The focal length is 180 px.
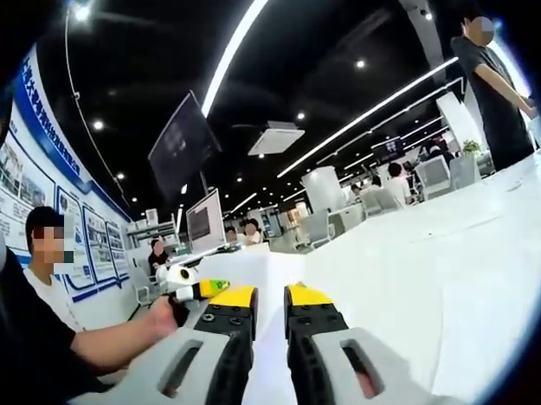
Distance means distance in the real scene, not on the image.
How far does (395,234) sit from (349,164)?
5634 mm

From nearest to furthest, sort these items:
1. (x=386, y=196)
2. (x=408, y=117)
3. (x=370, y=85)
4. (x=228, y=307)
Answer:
(x=228, y=307)
(x=386, y=196)
(x=370, y=85)
(x=408, y=117)

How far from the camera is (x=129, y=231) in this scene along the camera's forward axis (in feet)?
11.83

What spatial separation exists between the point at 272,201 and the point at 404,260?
203.17 inches

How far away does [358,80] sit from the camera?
2517 mm

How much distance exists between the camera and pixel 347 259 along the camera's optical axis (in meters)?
0.47

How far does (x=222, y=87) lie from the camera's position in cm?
213.6

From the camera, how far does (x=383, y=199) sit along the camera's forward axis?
211.0 cm

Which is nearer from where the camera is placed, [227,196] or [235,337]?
[235,337]

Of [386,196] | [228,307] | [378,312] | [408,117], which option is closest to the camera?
[228,307]

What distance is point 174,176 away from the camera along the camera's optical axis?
0.87 meters

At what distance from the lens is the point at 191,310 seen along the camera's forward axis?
255 millimetres

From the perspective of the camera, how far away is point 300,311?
8.0 cm

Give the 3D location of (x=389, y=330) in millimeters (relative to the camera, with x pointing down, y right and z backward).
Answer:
(140, 131, -132)

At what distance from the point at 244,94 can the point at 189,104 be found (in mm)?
2094

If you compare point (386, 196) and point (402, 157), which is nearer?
point (386, 196)

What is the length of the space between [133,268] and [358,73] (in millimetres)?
5187

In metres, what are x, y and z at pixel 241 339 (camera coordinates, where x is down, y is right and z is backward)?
(0.058, -0.012, -0.061)

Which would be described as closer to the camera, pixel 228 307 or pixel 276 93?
pixel 228 307

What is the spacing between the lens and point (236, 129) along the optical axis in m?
3.16

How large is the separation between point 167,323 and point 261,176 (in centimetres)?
526.4

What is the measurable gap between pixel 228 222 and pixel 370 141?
17.350ft

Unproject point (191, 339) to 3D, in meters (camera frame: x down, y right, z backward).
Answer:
(0.056, -0.032, -0.054)
